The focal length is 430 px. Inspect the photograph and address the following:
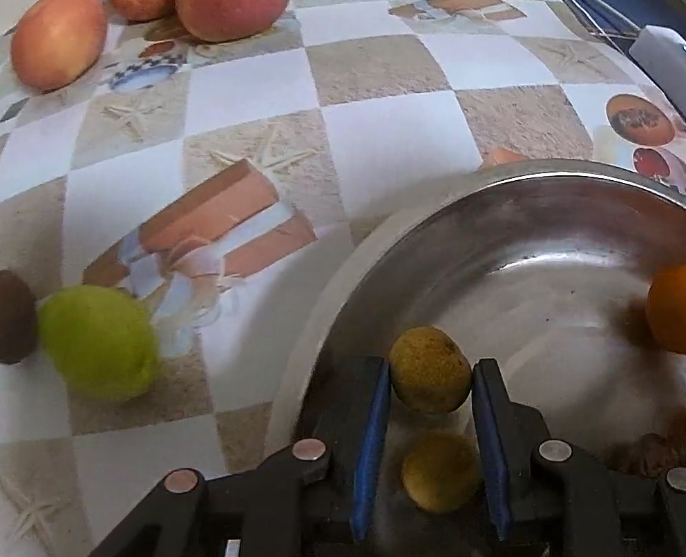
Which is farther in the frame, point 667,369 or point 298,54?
point 298,54

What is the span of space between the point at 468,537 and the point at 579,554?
0.297 ft

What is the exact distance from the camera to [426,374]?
11.3 centimetres

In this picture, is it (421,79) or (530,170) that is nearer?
(530,170)

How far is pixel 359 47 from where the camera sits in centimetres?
21.5

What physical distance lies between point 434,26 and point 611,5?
215 mm

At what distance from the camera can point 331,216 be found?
0.171m

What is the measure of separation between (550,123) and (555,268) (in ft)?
0.271

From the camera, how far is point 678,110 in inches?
8.50

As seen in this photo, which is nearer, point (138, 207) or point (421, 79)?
point (138, 207)

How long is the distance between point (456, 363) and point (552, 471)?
0.051 metres

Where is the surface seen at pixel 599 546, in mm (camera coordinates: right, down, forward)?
(36, 42, 46)

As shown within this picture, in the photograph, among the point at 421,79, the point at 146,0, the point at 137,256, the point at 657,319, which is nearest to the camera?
the point at 657,319

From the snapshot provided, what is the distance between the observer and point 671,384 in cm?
14.0

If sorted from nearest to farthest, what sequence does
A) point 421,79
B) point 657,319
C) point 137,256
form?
1. point 657,319
2. point 137,256
3. point 421,79

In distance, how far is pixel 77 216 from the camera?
0.568ft

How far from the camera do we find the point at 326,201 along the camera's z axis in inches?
6.81

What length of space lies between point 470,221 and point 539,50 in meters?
0.159

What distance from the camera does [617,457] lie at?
130 mm

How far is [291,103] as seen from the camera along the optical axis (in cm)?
19.3

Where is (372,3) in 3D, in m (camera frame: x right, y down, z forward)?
(0.012, -0.191, 0.251)

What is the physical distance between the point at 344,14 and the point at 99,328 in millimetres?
236

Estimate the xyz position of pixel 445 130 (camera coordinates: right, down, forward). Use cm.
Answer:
(4.6, -6.9, 18.5)
